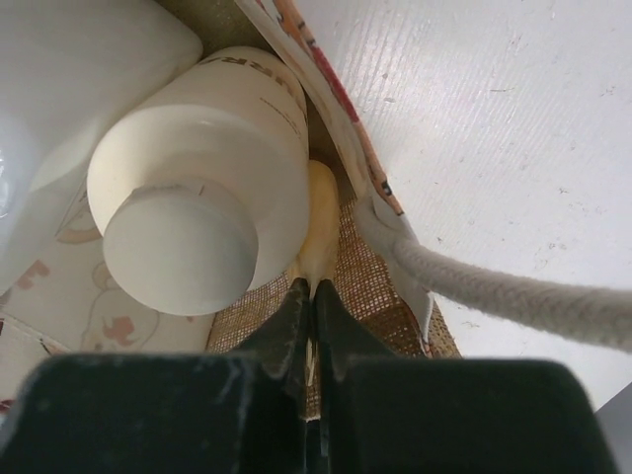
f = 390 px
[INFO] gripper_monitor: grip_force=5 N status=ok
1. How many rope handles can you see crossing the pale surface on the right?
There is one rope handle.
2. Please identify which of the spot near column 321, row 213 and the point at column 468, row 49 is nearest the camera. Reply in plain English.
Should be the spot near column 321, row 213.
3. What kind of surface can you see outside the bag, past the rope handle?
It is a plain, pale surface with small specks and marks on it.
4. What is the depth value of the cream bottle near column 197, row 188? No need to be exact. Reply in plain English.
I'd estimate 94 millimetres.
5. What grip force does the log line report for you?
The log line reports a grip force of 5 N.
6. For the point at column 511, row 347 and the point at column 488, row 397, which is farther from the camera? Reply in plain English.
The more distant is the point at column 511, row 347.
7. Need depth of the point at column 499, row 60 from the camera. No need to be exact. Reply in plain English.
217 millimetres, roughly.
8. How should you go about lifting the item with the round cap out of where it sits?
Grip its sides and pull straight out gently.
